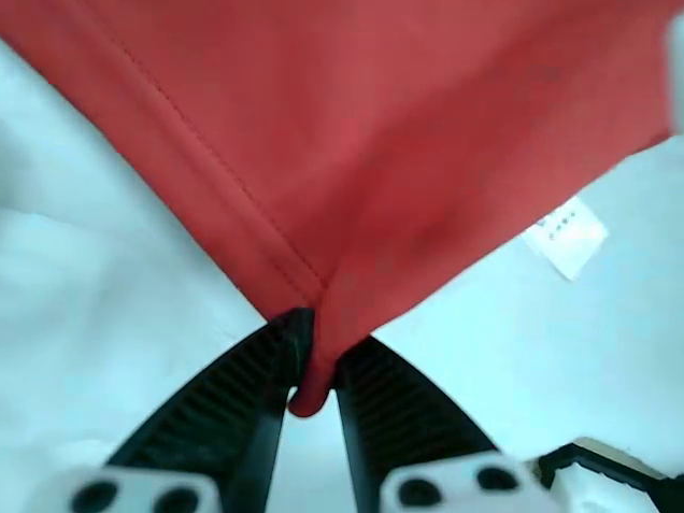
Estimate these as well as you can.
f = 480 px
real distance the small white label seen at <565, 237> to pixel <85, 59> (m): 0.16
depth difference (the small white label seen at <565, 237> farther than pixel <85, 59>) (m): 0.04
pixel <228, 216> observed depth (m): 0.14
